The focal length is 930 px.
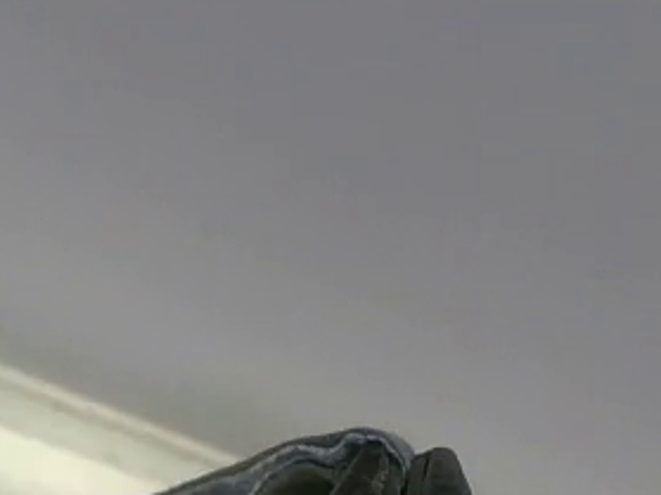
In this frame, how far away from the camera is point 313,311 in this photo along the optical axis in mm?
470

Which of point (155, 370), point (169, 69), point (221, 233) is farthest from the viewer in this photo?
point (155, 370)

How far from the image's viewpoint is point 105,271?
1.491 feet

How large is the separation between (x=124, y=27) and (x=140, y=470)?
0.266m

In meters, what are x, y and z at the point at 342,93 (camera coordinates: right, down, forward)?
(0.006, -0.059, 0.374)

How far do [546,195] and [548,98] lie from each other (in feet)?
0.171

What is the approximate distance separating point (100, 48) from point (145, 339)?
0.175 meters

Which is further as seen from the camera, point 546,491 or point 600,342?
point 546,491

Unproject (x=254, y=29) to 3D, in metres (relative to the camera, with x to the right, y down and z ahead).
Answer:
(-0.026, -0.079, 0.356)

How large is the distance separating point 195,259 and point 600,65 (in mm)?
203

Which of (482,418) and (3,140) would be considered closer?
(3,140)

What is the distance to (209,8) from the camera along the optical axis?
351 millimetres

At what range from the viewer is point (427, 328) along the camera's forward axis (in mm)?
476

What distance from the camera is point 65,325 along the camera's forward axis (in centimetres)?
48.6

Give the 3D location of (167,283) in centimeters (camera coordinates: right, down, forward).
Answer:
(-7.7, 1.8, 46.0)

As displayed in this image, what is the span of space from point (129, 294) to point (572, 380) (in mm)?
240

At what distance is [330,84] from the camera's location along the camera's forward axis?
37.2cm

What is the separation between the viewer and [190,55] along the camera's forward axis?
36.6cm

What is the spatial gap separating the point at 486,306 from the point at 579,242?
2.39 inches

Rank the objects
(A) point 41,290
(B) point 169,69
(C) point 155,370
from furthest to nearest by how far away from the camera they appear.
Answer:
(C) point 155,370
(A) point 41,290
(B) point 169,69

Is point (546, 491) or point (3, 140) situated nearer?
point (3, 140)

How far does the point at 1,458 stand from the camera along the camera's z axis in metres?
0.478

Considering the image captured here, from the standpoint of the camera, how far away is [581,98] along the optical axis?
1.209 feet
